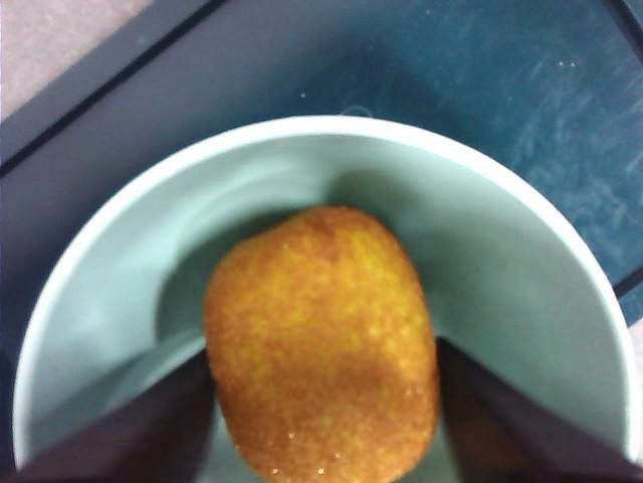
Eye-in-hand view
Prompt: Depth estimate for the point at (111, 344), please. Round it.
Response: approximately 0.11 metres

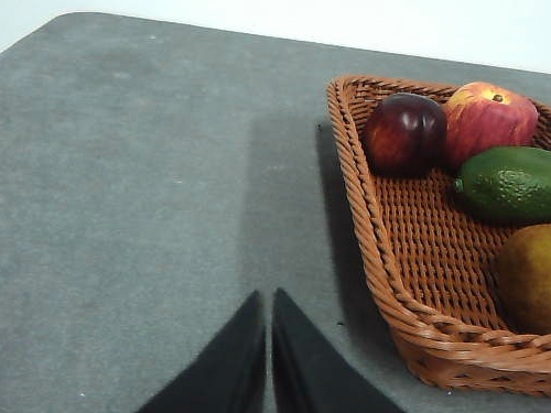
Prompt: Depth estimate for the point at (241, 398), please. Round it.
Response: approximately 0.09 metres

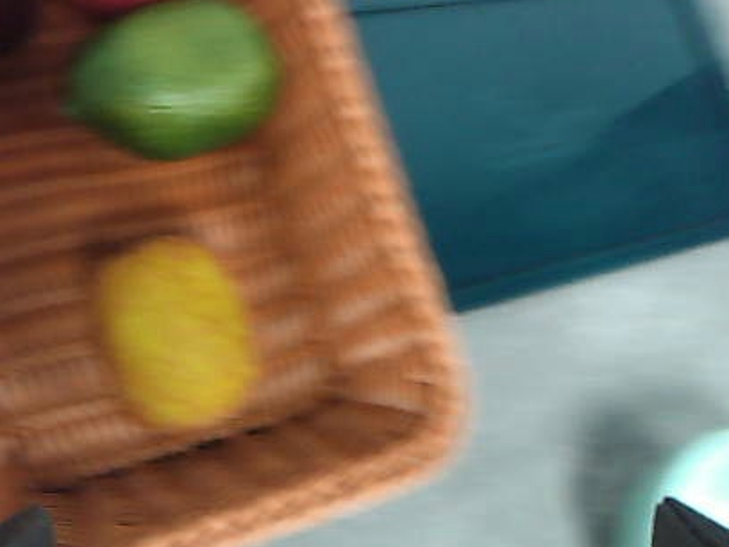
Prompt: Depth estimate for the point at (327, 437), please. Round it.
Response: approximately 0.31 metres

